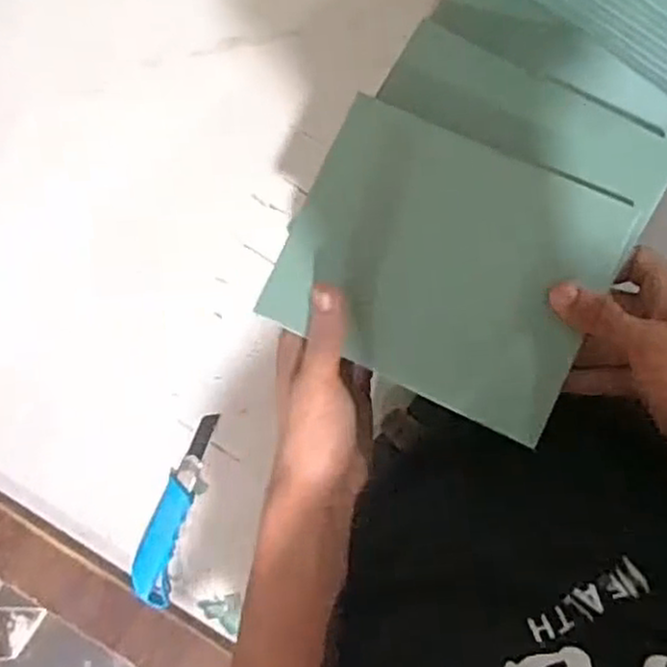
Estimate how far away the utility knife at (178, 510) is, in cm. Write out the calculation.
Edges: (209, 414), (149, 607)
True size parallel to the image plane ≈ 20.3 cm
Size in pixels = √((209 - 149)² + (607 - 414)²) = 202 px
Focal length ≈ 710 px
Depth = focal length · true size / size in pixels = 710 · 20.3 / 202 = 71.4 cm
